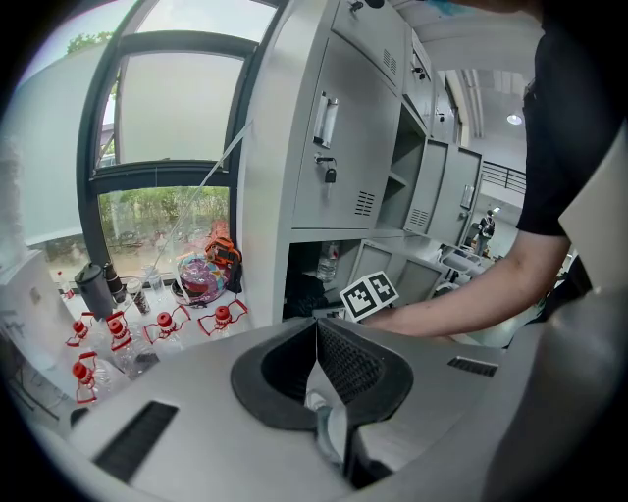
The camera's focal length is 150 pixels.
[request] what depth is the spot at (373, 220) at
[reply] 17.2 inches.
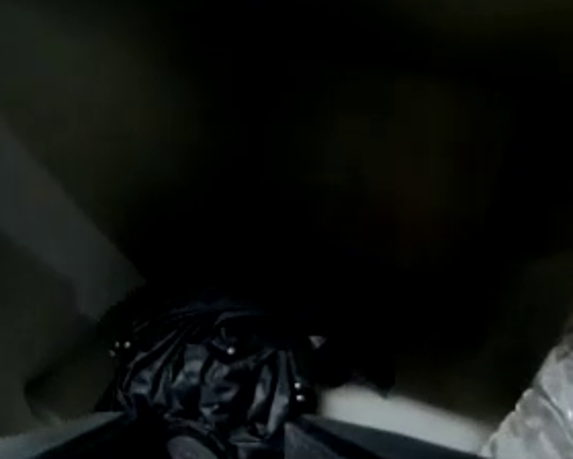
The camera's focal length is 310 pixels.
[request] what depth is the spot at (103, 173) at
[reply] 5.6 inches.
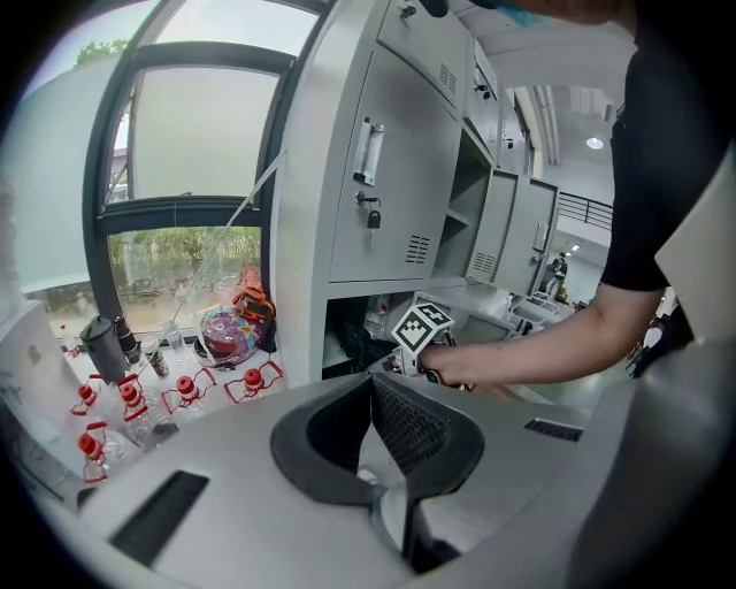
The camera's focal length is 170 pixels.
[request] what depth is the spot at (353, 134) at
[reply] 8.1 inches.
